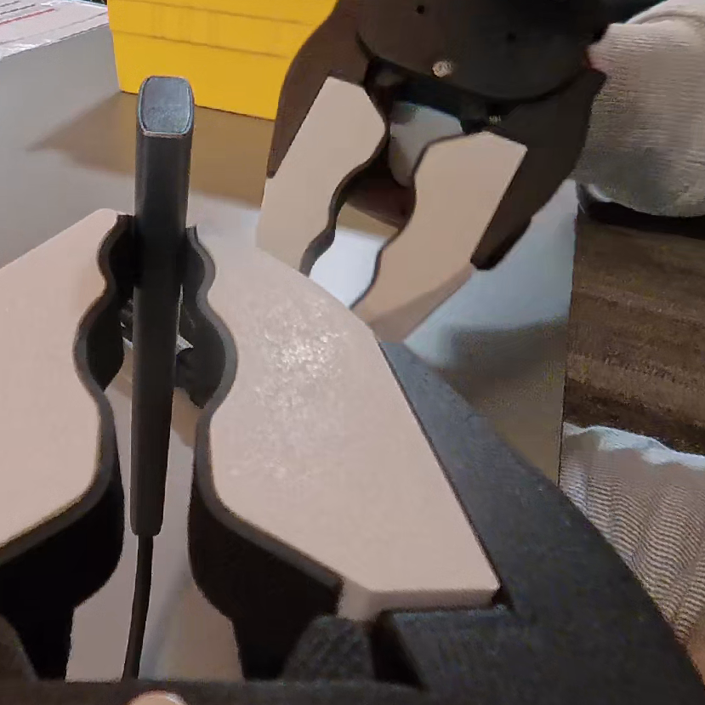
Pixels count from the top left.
* **nearer of the surface at x=693, y=403 and the surface at x=70, y=65:** the surface at x=70, y=65
* **camera range to the surface at x=462, y=382:** 319 mm
* **the surface at x=279, y=379 depth (from camera):** 88 mm
* **the surface at x=284, y=427 observed depth:** 83 mm
* **the surface at x=551, y=368 distance from viewpoint:** 337 mm
* **the surface at x=693, y=542 depth from viewpoint:** 372 mm
